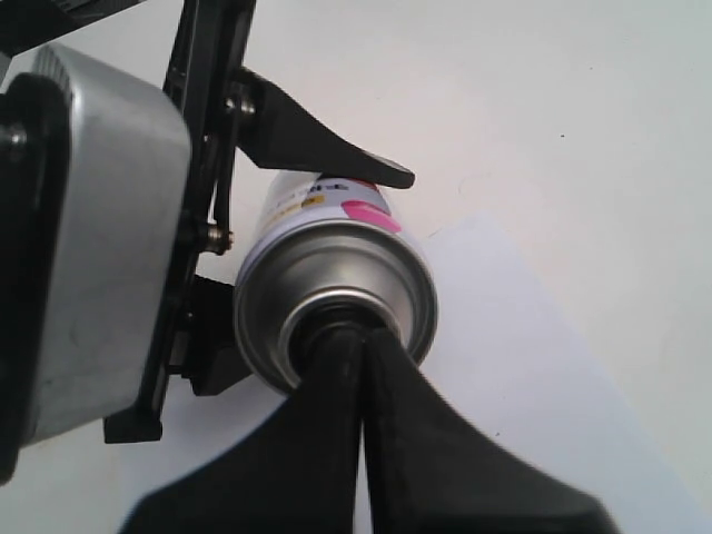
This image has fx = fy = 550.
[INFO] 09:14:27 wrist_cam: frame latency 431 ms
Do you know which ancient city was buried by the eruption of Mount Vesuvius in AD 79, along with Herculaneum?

Pompeii

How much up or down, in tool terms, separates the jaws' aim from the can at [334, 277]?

Up 0.6 inches

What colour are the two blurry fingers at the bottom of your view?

Black

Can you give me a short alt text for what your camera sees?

A metal can with a printed label is held by a black mechanical gripper above a pale surface with a sheet of paper on it.

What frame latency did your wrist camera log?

My wrist camera logged a frame latency of 431 ms.

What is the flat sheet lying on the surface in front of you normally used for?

It looks like paper, which is normally used for writing, drawing or printing on.

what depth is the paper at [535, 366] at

9.8 inches

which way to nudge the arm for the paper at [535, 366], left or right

Right

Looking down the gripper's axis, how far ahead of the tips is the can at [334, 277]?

1.2 inches

